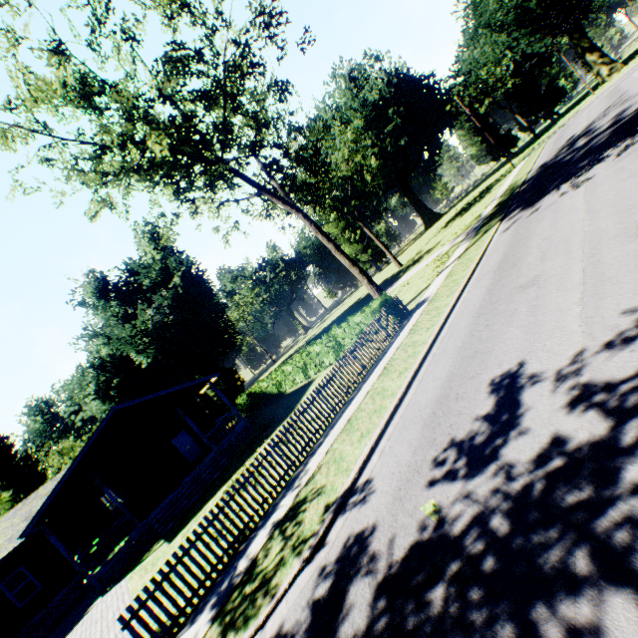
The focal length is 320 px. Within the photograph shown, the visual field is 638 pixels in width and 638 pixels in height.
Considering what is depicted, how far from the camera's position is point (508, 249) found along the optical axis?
1322 cm

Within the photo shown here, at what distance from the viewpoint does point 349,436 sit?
9.05 m

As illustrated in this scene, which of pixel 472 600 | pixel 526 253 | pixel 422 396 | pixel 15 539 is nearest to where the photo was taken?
pixel 472 600

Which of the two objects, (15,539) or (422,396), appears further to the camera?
(15,539)

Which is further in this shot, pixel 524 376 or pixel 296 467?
pixel 296 467

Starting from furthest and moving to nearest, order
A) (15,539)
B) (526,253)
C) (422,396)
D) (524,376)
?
(15,539) > (526,253) > (422,396) > (524,376)

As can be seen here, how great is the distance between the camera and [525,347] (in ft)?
21.4

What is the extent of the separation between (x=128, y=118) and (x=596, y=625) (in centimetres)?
2210

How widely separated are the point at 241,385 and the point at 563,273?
4636cm

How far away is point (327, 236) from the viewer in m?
18.8

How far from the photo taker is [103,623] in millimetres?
11500

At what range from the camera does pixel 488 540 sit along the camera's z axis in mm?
3803

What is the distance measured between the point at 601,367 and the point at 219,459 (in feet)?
61.2

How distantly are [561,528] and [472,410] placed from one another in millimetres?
2845

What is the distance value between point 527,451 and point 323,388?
26.2ft

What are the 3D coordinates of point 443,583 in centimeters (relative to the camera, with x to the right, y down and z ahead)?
(147, 314, 378)

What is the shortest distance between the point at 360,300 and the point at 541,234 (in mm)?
35801

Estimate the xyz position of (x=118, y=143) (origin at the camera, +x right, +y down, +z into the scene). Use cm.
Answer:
(-984, -862, 1562)

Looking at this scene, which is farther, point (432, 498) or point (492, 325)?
point (492, 325)

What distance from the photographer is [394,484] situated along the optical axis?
236 inches

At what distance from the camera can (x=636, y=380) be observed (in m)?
4.12

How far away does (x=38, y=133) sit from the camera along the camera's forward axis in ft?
47.3

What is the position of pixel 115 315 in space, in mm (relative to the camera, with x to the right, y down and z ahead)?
(-22587, -387, 35344)
